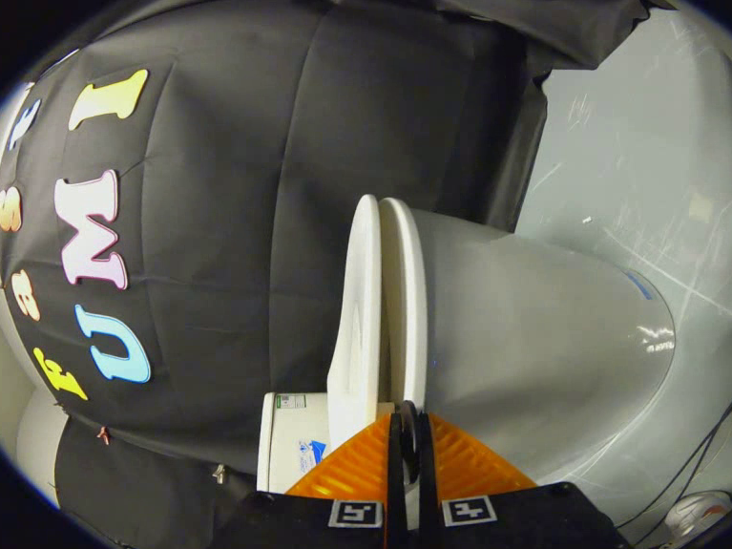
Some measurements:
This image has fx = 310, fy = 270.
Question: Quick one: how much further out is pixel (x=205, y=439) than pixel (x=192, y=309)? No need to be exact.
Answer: Around 224 mm

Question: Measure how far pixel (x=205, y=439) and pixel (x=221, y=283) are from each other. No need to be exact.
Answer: Around 837 mm

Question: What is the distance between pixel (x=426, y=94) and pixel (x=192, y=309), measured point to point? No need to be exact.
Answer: Around 867 mm

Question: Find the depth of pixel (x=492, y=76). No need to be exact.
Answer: Around 598 mm

